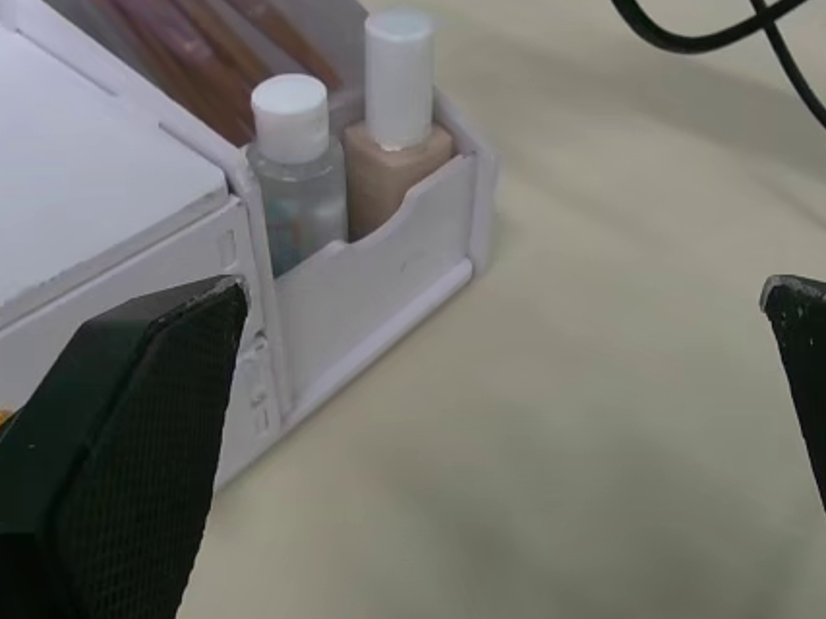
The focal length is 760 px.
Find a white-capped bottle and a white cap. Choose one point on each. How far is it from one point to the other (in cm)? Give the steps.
White-capped bottle: at (296, 157), depth ~ 23.7 cm
White cap: at (289, 103), depth ~ 23.1 cm
Offset in the image plane ~ 1.6 cm
Depth offset = 23.7 - 23.1 = 0.6 cm
Total distance = sqrt(offset in the image plane**2 + depth offset**2) = sqrt(1.6**2 + 0.6**2) = 1.7 cm
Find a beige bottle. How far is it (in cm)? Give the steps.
Pixel: (395, 147)
Edge pixels: (390, 10), (402, 200)
Size in the image = sqrt((402 - 390)**2 + (200 - 10)**2) = 190 px
Physical size ~ 7.0 cm
Depth = focal length * physical size / size in the image = 760 * 7.0 / 190 = 28.0 cm
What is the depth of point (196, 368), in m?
0.083
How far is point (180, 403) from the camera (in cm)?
7.8
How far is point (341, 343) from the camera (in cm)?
27.4
